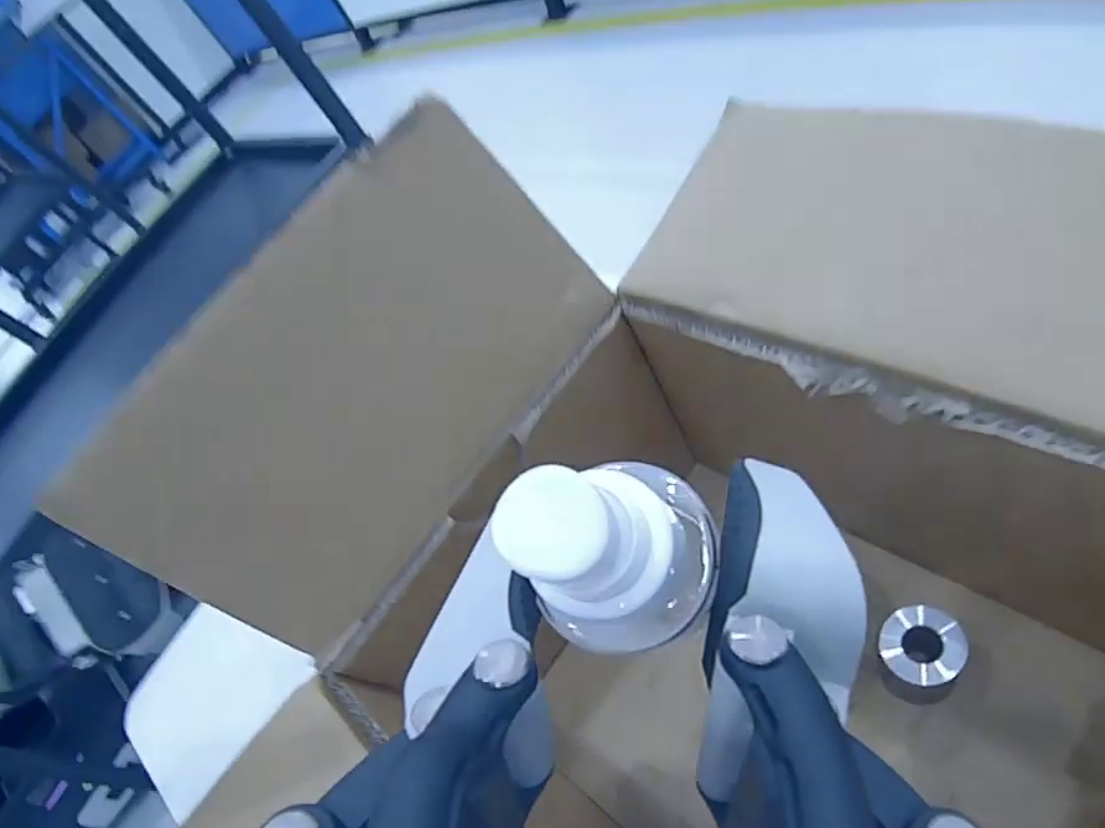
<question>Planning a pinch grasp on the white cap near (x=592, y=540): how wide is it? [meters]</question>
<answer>Around 0.03 m.</answer>
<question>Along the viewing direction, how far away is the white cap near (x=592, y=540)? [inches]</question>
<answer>Around 3 in.</answer>
